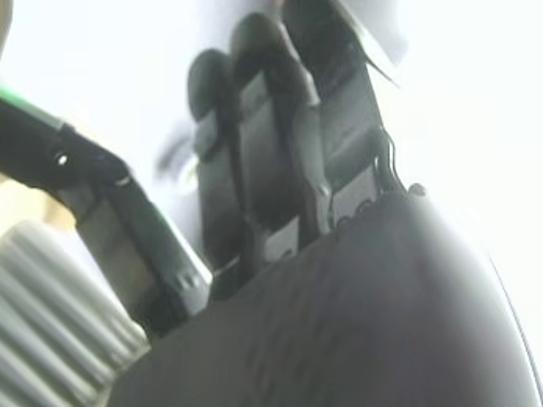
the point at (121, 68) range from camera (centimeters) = 25.3
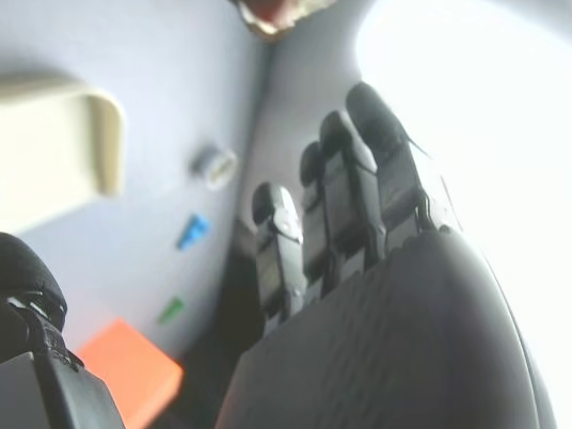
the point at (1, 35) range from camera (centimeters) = 16.7
